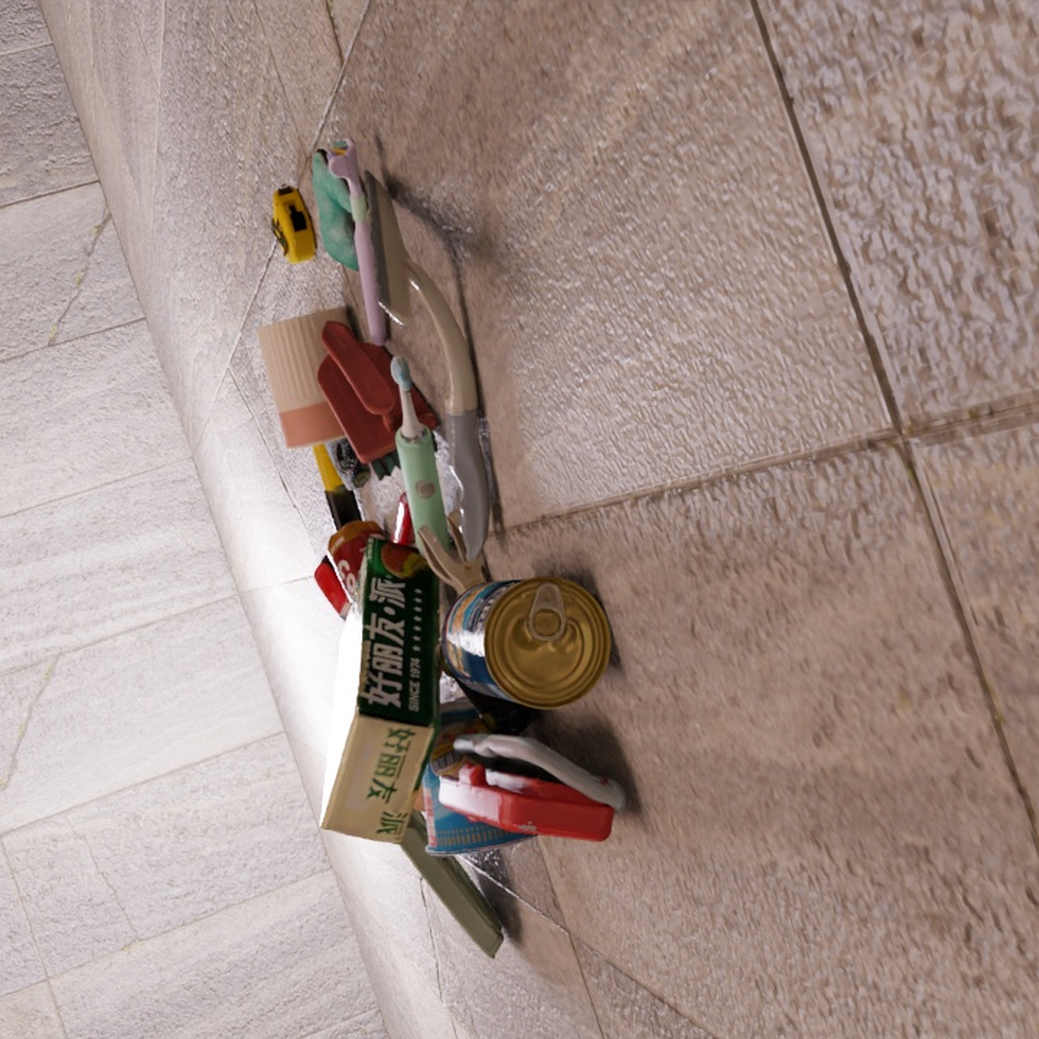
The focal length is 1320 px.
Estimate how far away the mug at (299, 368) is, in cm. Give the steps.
Edge pixels: (302, 315), (302, 447)
Real size across the view ≈ 11.4 cm
Size in the image = 447 - 315 = 132 px
Distance = focal length * real size / size in the image = 1320 * 11.4 / 132 = 114.0 cm
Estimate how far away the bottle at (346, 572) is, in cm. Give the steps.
Edge pixels: (315, 580), (411, 531)
Real size across the view ≈ 10.0 cm
Size in the image = sqrt((411 - 315)^2 + (580 - 531)^2) = 108 px
Distance = focal length * real size / size in the image = 1320 * 10.0 / 108 = 122.2 cm
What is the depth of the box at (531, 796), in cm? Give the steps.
Edge pixels: (438, 775), (611, 829)
Real size across the view ≈ 12.2 cm
Size in the image = sqrt((611 - 438)^2 + (829 - 775)^2) = 181 px
Distance = focal length * real size / size in the image = 1320 * 12.2 / 181 = 89.0 cm
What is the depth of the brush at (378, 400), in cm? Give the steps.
Edge pixels: (328, 321), (386, 473)
Real size across the view ≈ 12.3 cm
Size in the image = sqrt((386 - 328)^2 + (473 - 321)^2) = 163 px
Distance = focal length * real size / size in the image = 1320 * 12.3 / 163 = 99.6 cm
